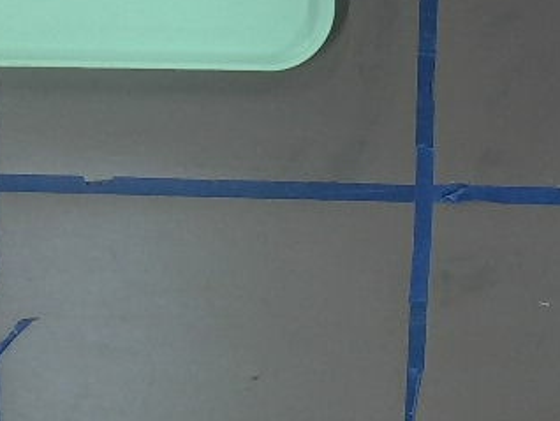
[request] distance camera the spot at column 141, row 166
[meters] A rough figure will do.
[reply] It's about 0.47m away.
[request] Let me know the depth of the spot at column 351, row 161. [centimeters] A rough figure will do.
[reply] It's 46cm away.
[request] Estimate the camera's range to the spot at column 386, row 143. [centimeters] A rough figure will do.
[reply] That's 46cm.
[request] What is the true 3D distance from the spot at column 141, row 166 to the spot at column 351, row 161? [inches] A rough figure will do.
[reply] Approximately 5in.
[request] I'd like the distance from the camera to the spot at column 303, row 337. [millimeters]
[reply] Maybe 470mm.
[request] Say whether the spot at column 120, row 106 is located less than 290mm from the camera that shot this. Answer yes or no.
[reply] no
